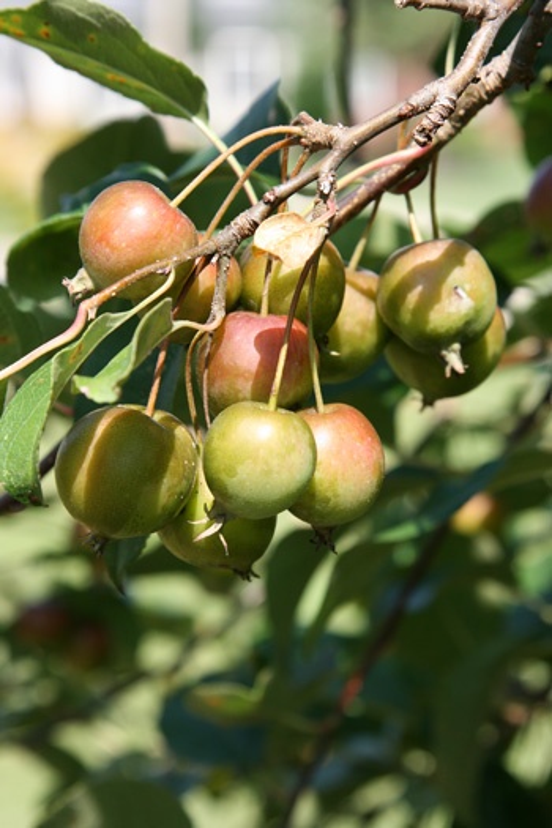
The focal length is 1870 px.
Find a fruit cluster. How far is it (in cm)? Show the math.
Location: (267, 377)
Endpoints: (62, 494), (478, 254)
Span in the image = √((478 − 62)² + (494 − 254)²) = 480 px
Actual span ≈ 11.7 cm
Distance = focal length × actual span / span in the image = 1870 × 11.7 / 480 = 45.6 cm
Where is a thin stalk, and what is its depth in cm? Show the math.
Location: (289, 333)
Endpoints: (270, 409), (316, 251)
Span in the image = √((316 − 270)² + (409 − 251)²) = 165 px
Actual span ≈ 3.9 cm
Distance = focal length × actual span / span in the image = 1870 × 3.9 / 165 = 44.2 cm
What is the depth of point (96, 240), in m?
0.455
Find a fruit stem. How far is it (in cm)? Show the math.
Location: (313, 343)
Endpoints: (319, 249), (319, 412)
Span in the image = 412 − 249 = 163 px
Actual span ≈ 4.0 cm
Distance = focal length × actual span / span in the image = 1870 × 4.0 / 163 = 45.9 cm
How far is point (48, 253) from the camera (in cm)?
57.1
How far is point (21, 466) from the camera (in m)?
0.431
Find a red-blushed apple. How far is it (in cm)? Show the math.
Location: (341, 467)
Endpoints: (331, 527), (349, 406)
Span in the image = √((349 − 331)² + (527 − 406)²) = 122 px
Actual span ≈ 3.0 cm
Distance = focal length × actual span / span in the image = 1870 × 3.0 / 122 = 46.0 cm
